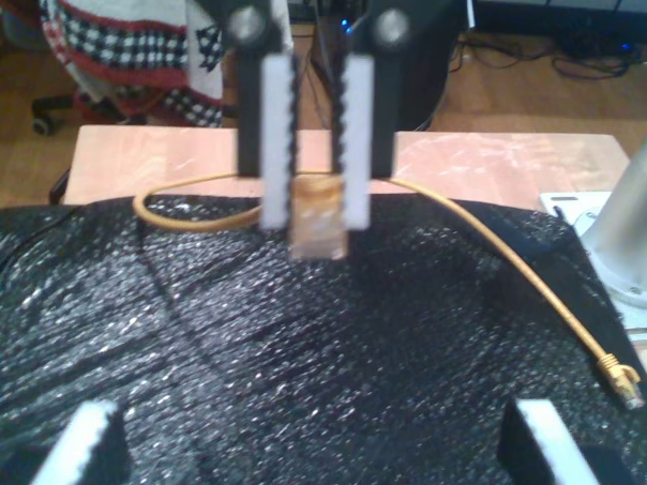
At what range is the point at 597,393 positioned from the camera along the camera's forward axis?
463 millimetres

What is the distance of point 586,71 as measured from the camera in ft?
7.958

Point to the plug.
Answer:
(317, 228)

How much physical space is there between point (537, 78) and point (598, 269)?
1.920 meters

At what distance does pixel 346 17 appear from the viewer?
1.839 m

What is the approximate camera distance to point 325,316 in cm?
47.8

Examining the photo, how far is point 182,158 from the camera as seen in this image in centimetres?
68.6

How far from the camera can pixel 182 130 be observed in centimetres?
72.0

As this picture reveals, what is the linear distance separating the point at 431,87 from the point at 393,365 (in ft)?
4.650

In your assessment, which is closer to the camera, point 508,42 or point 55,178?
point 55,178

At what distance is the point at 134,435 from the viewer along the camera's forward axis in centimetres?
40.1

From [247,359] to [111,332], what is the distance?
9.4 centimetres

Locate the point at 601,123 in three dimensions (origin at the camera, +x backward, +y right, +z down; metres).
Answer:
(-2.207, 0.936, -0.400)

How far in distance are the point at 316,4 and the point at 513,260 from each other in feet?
5.601

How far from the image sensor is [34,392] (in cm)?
41.2

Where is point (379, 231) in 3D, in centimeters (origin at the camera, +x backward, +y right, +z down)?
(-54.3, 4.7, -0.9)

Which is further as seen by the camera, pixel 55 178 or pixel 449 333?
pixel 55 178

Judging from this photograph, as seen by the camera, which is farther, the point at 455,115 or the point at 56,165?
the point at 455,115
